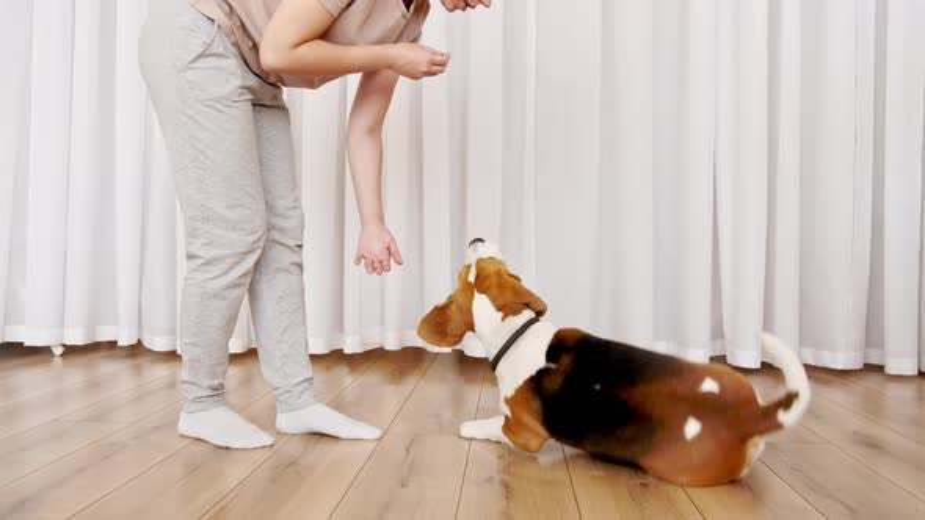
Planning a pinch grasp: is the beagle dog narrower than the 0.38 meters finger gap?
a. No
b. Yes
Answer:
b. Yes
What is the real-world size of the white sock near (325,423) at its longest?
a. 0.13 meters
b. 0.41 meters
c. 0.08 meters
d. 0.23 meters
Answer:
d. 0.23 meters
